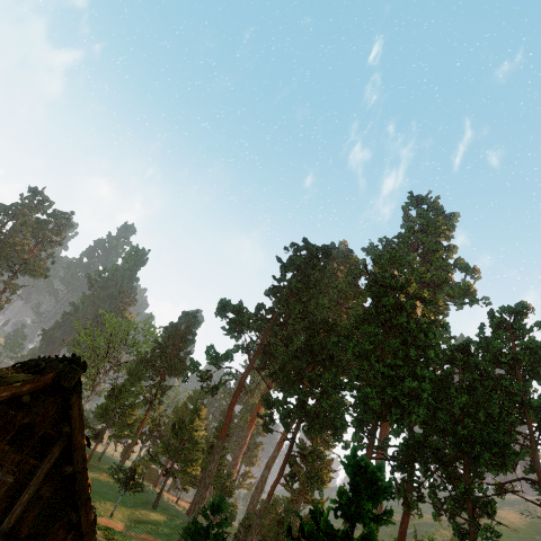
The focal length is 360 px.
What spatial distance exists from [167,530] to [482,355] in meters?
33.1

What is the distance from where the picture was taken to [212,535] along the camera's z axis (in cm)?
2045

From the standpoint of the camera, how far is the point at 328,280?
6337cm

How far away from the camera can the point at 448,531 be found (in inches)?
2630

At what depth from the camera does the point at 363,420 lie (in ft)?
106

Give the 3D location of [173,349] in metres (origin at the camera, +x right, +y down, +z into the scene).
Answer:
(-15.74, 12.53, 57.27)

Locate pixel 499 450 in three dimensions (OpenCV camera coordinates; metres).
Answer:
(14.81, 11.63, 26.35)

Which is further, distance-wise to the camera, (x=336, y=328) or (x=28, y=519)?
(x=336, y=328)

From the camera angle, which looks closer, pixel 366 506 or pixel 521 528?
pixel 366 506

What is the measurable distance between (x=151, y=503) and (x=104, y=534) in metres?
13.4

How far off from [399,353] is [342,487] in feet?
76.5

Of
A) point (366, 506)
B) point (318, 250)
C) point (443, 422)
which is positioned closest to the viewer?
point (366, 506)

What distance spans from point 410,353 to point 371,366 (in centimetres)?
346

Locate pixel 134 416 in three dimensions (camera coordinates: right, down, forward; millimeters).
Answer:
(-18029, 19066, 47441)

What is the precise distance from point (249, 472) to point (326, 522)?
69637mm

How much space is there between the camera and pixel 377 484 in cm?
1223

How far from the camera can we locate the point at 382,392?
31.9m

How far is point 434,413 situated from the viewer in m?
30.4

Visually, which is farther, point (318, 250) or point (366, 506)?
point (318, 250)

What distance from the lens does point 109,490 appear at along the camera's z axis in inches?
1615

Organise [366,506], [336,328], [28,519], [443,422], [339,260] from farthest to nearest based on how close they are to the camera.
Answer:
[339,260] > [336,328] > [443,422] > [366,506] > [28,519]

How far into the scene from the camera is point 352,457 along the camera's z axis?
13.1m

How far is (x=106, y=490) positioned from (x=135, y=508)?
509 cm
